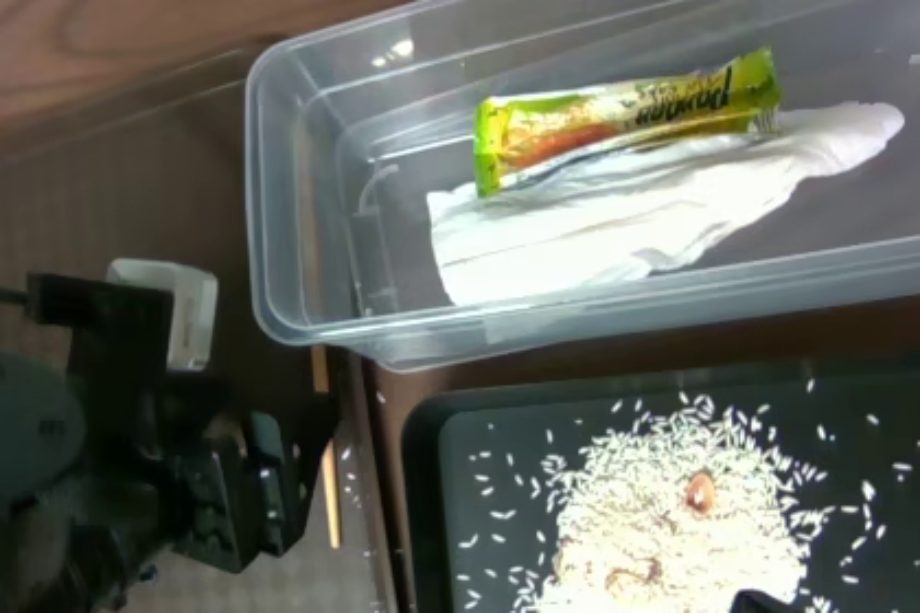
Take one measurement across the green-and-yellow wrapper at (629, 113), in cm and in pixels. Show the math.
Actual size: about 13.1 cm
Endpoints: (476, 149), (777, 80)
Size in pixels = sqrt((777 - 476)^2 + (149 - 80)^2) = 309 px
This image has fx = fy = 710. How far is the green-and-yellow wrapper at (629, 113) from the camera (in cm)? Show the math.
Distance = focal length * actual size / size in pixels = 710 * 13.1 / 309 = 30.1 cm
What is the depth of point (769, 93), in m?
0.305
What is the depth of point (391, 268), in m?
0.378
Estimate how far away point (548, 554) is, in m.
0.351
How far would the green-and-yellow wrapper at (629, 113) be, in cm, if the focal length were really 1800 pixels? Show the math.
Distance = focal length * actual size / size in pixels = 1800 * 13.1 / 309 = 76.3 cm
